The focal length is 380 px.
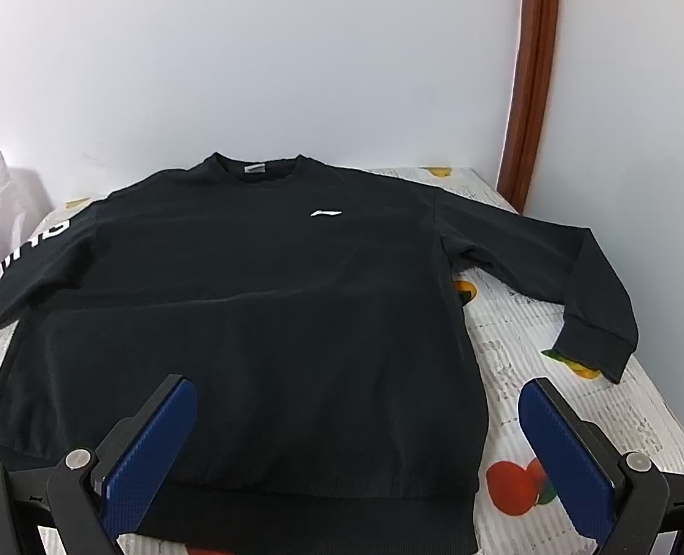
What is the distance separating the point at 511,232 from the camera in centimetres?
51.5

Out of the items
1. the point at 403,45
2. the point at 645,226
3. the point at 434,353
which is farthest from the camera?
the point at 403,45

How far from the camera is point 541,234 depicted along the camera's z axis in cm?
51.7

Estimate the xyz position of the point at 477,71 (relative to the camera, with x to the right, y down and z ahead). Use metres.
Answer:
(0.261, -0.401, 0.628)

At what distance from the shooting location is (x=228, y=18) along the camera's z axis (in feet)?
1.677

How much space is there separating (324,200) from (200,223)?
19.6 centimetres

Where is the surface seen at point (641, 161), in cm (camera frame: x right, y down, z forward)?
(44.6, -17.2, 41.7)

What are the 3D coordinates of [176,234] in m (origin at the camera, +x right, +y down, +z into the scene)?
(-0.239, -0.060, 0.509)

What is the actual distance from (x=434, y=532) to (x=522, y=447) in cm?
11.7

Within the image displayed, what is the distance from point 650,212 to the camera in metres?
0.419

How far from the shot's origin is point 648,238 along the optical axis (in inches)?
17.00

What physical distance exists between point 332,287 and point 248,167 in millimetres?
354

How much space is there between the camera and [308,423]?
0.294 meters

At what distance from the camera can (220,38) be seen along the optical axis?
531 millimetres

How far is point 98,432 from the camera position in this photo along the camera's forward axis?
0.270m

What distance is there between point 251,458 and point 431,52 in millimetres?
687

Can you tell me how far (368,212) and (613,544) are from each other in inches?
21.14

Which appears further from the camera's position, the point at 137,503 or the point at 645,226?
the point at 645,226

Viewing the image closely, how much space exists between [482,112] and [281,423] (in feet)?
2.244

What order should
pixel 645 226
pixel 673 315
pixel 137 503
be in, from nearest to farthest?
pixel 137 503 → pixel 673 315 → pixel 645 226

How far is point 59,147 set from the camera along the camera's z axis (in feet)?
1.889

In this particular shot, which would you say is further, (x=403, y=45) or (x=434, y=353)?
(x=403, y=45)

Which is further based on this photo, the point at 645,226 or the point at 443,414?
the point at 645,226
